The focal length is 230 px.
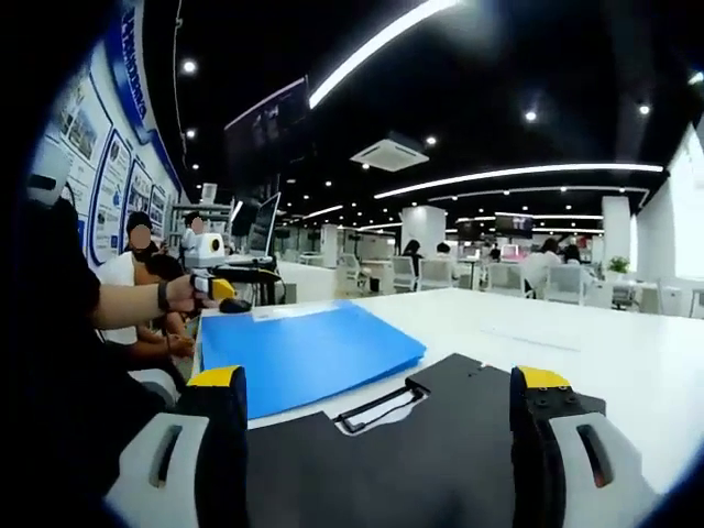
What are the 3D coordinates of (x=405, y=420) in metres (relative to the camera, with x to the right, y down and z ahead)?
(0.027, 0.143, 0.183)

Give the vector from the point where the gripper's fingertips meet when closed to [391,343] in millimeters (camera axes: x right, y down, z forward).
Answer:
(12, 65, 226)

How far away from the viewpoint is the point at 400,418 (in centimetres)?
18.7

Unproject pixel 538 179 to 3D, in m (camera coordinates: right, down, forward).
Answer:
(3.511, -1.899, 3.886)

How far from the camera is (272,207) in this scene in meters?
0.825

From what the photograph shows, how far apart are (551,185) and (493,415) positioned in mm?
5723

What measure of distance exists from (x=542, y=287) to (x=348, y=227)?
15.284ft

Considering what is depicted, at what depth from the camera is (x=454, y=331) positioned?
0.509 metres

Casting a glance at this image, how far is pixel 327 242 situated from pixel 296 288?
12.057ft

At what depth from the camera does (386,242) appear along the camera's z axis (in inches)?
222.69

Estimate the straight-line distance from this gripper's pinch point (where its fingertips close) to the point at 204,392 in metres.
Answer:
0.104

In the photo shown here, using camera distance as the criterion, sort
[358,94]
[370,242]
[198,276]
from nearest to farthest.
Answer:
[198,276] < [358,94] < [370,242]

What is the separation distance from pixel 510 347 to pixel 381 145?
3383mm

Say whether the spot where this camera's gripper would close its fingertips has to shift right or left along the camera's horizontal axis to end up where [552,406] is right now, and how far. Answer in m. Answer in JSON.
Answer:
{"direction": "right", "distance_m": 0.058}

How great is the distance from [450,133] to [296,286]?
305.2 cm

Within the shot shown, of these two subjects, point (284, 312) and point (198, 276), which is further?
point (284, 312)

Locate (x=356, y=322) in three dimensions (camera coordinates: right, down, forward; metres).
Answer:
(-0.034, 0.099, 0.407)

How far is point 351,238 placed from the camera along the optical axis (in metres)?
5.811

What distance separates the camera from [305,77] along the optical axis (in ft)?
2.019

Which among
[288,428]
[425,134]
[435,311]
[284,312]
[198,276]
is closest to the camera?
[288,428]

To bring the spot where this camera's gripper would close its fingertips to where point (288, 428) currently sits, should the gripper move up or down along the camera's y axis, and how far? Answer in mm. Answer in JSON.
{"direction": "down", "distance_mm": 85}

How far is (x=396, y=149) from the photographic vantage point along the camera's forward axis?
10.565 ft

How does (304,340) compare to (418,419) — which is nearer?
(418,419)

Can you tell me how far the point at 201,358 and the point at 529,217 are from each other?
3.705 meters

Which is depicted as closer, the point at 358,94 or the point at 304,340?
the point at 304,340

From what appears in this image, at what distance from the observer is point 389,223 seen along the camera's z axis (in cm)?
567.8

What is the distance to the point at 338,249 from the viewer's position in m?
5.837
